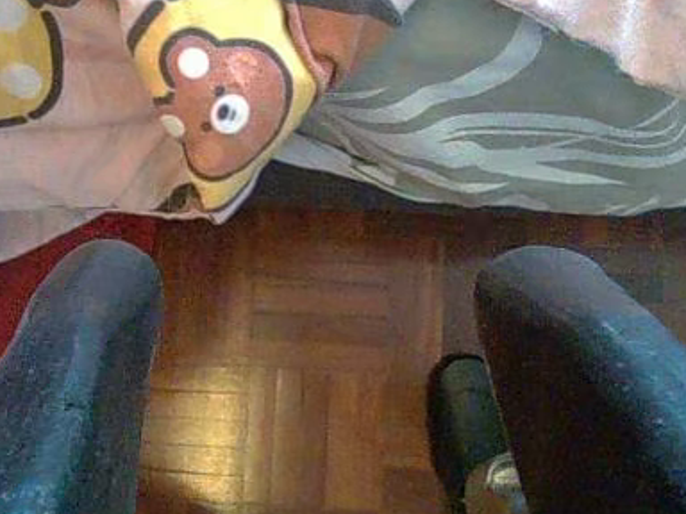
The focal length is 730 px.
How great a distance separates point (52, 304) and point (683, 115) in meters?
0.342

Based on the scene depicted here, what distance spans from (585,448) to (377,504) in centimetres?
62.2

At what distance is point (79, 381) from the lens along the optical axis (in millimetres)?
66

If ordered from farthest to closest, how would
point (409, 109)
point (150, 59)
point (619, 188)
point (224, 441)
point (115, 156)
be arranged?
point (224, 441), point (619, 188), point (409, 109), point (115, 156), point (150, 59)

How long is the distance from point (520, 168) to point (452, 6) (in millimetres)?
147

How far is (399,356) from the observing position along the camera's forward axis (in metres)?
0.674

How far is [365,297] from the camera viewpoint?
2.215 feet

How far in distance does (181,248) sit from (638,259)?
0.427 m

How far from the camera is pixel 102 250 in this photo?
0.315ft

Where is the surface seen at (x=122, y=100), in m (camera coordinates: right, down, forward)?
(-0.085, -0.060, 0.267)

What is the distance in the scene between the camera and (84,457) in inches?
2.43

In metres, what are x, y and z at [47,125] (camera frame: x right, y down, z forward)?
(-0.120, -0.053, 0.278)

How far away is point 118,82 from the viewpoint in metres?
0.261

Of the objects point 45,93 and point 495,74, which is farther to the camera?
point 495,74

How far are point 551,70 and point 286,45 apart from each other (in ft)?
0.415

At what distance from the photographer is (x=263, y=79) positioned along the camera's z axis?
0.813 feet

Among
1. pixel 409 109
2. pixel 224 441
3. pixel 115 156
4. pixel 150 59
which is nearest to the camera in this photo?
pixel 150 59

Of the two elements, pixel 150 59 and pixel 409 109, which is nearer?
pixel 150 59

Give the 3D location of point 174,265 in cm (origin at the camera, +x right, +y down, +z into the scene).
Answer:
(-16.2, 0.8, 67.0)

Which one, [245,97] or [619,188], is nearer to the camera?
[245,97]

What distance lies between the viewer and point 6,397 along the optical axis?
0.063 metres

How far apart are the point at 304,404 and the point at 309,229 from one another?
0.533 feet

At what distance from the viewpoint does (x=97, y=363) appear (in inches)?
2.73
